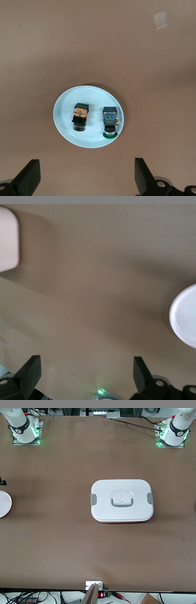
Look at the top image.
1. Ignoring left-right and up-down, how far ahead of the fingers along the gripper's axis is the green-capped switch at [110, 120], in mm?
228 millimeters
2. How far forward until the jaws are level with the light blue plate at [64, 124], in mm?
277 millimeters
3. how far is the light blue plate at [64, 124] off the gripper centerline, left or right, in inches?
3.3 inches left
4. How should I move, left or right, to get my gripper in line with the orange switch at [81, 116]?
left
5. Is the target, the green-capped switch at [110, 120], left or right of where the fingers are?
right
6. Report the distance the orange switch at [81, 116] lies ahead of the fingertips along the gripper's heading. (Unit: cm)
23.2 centimeters
